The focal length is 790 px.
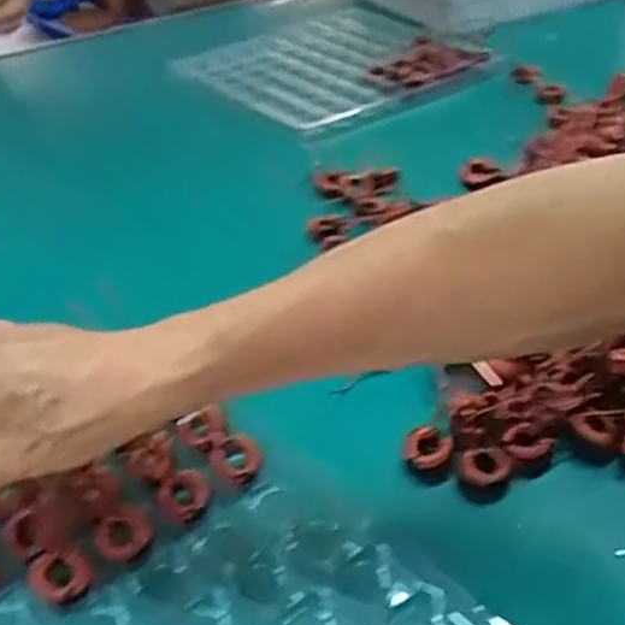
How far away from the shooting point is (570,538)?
38.4 centimetres

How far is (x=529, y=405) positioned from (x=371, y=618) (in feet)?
0.486

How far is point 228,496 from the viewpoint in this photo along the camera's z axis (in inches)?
15.96

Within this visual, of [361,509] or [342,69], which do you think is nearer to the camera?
[361,509]

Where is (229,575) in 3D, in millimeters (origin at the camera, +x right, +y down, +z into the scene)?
(-38, 122, 364)

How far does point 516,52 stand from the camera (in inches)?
41.31

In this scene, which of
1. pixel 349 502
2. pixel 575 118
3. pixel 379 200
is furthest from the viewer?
pixel 575 118

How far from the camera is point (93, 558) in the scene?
381 millimetres

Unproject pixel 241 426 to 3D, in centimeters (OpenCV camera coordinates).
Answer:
(-3.8, 6.2, 42.6)

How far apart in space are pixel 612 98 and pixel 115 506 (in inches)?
23.63

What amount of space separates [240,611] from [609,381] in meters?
0.234

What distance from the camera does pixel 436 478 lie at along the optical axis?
41.8 centimetres

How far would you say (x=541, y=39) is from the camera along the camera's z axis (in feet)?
3.432

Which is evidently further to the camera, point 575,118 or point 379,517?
point 575,118

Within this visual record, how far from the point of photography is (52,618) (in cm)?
36.3

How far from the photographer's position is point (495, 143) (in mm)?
764

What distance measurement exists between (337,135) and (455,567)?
51.2cm

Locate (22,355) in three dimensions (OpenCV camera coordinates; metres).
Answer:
(-0.123, 0.018, 0.337)

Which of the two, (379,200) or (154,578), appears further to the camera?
(379,200)

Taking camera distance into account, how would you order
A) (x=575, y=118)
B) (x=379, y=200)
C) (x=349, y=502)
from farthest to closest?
(x=575, y=118) → (x=379, y=200) → (x=349, y=502)

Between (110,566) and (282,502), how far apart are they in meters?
0.092

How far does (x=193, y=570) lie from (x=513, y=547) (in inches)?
6.18

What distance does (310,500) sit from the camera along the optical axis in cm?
41.2
